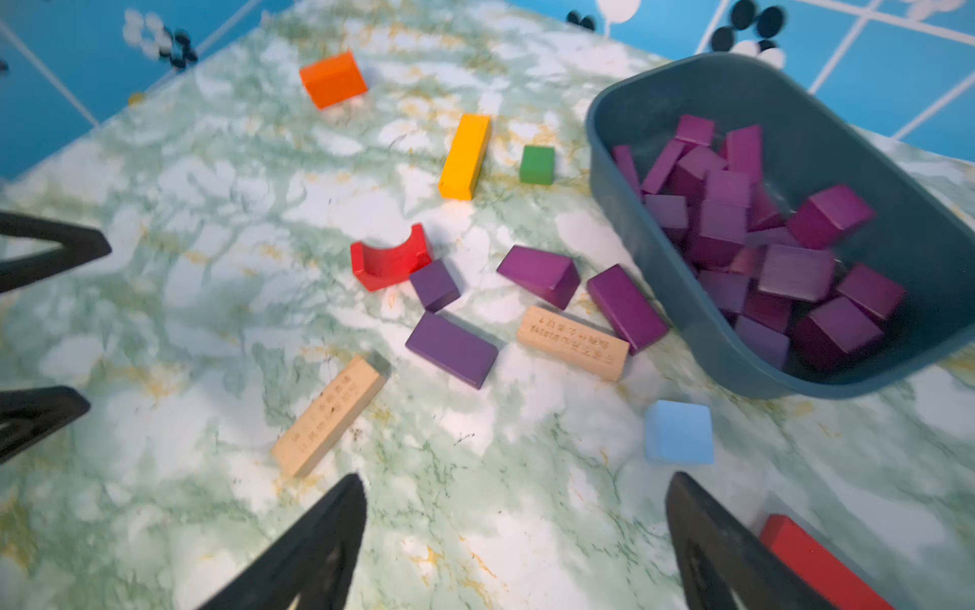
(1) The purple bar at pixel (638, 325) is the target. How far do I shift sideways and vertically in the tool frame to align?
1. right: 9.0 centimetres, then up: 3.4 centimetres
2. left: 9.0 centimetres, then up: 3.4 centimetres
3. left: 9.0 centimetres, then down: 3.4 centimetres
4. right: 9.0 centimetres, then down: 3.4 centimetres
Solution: 4
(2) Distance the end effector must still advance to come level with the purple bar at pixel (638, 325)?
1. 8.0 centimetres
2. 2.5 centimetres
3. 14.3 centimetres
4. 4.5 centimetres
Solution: 3
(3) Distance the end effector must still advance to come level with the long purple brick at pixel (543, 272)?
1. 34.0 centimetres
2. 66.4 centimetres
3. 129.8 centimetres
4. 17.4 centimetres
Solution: 4
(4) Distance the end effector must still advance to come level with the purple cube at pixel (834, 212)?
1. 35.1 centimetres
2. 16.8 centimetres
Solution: 2
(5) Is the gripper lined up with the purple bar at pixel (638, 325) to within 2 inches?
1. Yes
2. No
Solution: 2
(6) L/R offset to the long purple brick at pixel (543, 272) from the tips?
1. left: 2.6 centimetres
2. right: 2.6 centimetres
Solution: 2
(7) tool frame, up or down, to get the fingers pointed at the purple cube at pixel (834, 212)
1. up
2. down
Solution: 1
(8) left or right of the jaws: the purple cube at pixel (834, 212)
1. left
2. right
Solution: 2
